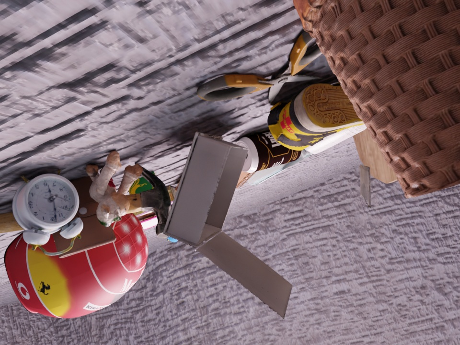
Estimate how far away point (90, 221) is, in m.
0.675
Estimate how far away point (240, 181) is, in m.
0.976
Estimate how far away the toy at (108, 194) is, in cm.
66.3
